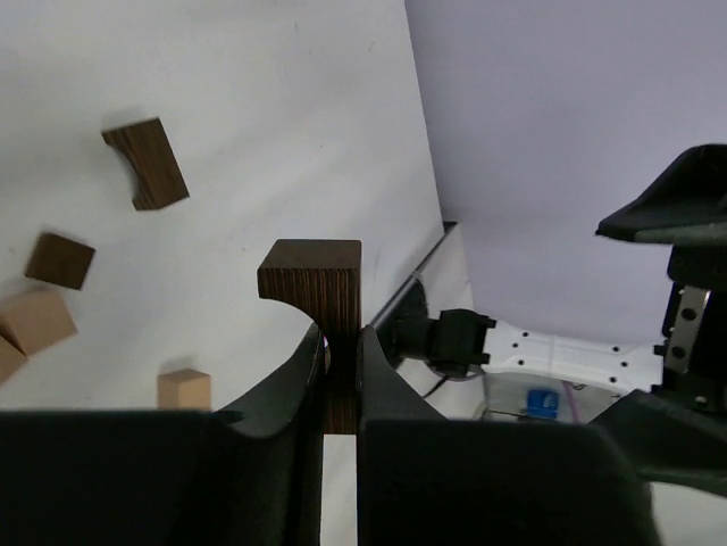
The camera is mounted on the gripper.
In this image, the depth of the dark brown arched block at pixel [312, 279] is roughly 12.1 cm.
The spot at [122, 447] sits 3.3 cm from the camera.
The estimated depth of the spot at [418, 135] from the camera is 70.8 cm.
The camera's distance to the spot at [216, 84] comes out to 38.1 cm.
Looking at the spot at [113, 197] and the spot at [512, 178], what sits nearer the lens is the spot at [113, 197].
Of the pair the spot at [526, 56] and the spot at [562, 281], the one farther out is the spot at [562, 281].
